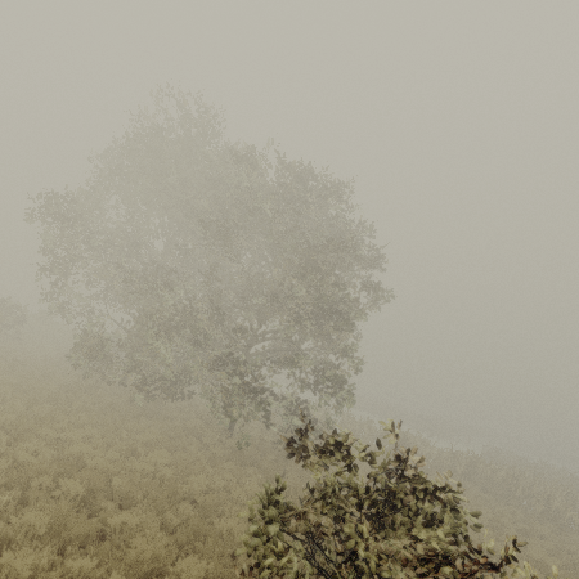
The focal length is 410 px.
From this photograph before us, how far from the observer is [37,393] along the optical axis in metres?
15.8

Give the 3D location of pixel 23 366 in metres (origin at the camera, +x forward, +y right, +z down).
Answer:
(20.33, -13.31, 3.83)

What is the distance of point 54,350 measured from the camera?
26.2 metres

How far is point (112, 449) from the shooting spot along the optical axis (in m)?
12.2

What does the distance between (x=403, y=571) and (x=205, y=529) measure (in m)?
5.08

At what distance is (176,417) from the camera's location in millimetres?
18510

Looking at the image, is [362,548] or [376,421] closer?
[362,548]

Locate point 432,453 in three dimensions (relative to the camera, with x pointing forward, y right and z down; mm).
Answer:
(25061, 8771, 10052)

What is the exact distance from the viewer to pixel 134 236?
22.5m

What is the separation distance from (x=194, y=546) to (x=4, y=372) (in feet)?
45.4

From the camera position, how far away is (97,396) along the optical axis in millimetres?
17024

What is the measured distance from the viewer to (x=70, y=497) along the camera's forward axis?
27.4ft

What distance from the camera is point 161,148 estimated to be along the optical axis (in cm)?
2023

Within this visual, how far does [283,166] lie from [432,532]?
14.4 meters

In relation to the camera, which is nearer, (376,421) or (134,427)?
(134,427)

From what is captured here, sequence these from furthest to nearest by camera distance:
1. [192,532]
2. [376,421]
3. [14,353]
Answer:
[376,421] → [14,353] → [192,532]

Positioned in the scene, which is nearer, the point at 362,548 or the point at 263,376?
the point at 362,548

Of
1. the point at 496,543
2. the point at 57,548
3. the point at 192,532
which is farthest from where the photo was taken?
the point at 496,543

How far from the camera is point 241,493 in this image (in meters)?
11.1

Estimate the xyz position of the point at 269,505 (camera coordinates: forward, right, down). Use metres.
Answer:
(5.89, -0.29, 3.13)

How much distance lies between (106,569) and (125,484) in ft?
9.46
